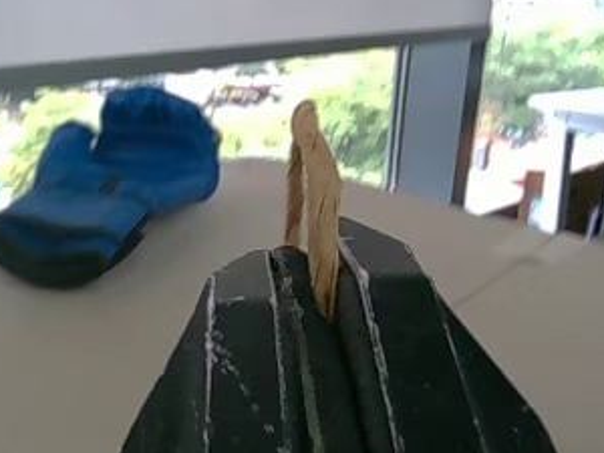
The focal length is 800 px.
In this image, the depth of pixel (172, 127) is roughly 729mm.
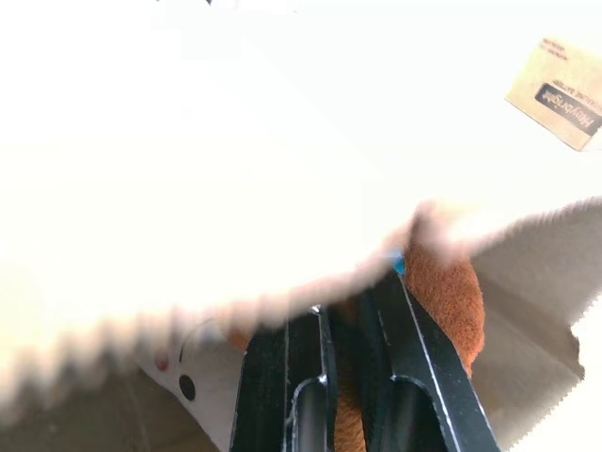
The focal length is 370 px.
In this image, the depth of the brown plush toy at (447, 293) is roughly 87mm.
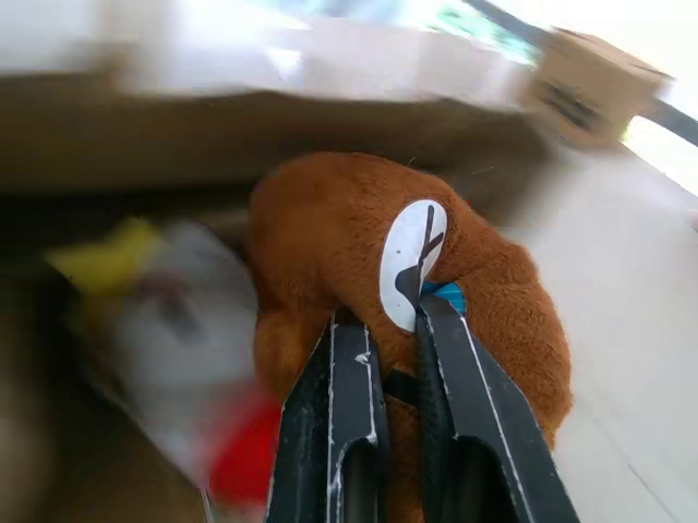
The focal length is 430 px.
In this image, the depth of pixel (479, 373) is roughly 68mm.
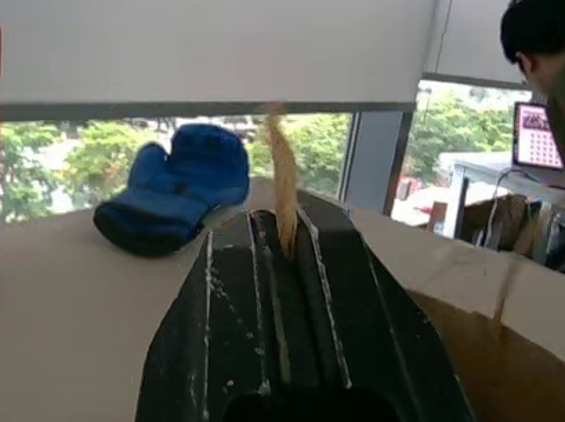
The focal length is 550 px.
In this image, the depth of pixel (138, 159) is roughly 691mm.
